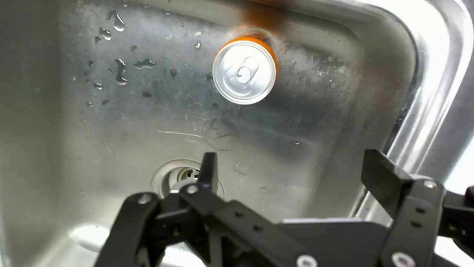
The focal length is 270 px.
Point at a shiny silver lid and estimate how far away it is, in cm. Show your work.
Position in the image: (244, 68)
Edge pixels: (214, 60), (273, 84)
Span in pixels = √((273 - 214)² + (84 - 60)²) = 64 px
True span ≈ 5.4 cm
Depth = focal length · true span / span in pixels = 270 · 5.4 / 64 = 22.8 cm
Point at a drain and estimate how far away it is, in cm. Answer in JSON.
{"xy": [176, 173], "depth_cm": 40.9}
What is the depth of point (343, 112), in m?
0.330
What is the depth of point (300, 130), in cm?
35.0
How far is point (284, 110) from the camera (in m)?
0.343
